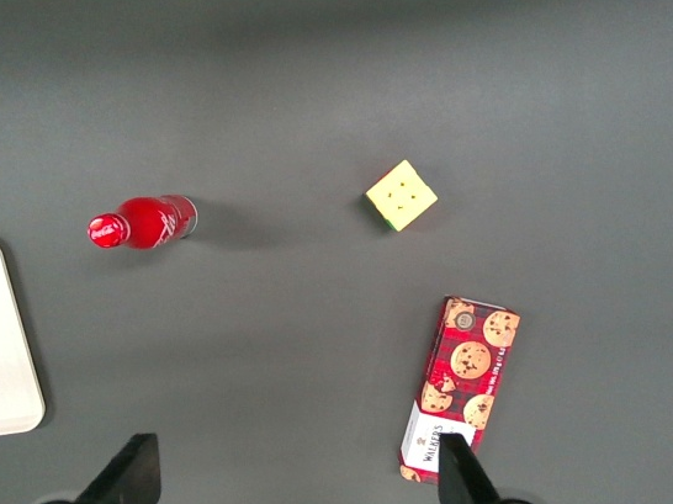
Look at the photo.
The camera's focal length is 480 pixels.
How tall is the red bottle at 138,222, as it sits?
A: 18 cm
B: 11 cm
A
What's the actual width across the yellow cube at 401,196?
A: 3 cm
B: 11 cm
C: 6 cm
C
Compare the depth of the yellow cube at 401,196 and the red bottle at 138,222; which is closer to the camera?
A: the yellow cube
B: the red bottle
B
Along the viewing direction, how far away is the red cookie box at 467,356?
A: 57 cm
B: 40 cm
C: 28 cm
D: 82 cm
A
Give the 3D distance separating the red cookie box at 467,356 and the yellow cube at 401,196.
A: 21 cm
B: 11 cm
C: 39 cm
A
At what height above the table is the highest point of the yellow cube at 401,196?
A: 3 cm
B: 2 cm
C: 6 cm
C
